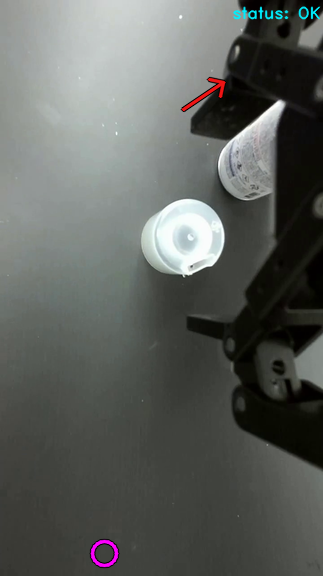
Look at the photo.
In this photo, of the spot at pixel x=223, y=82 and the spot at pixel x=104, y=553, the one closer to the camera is the spot at pixel x=223, y=82.
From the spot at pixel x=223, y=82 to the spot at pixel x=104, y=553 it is 15.3 inches.
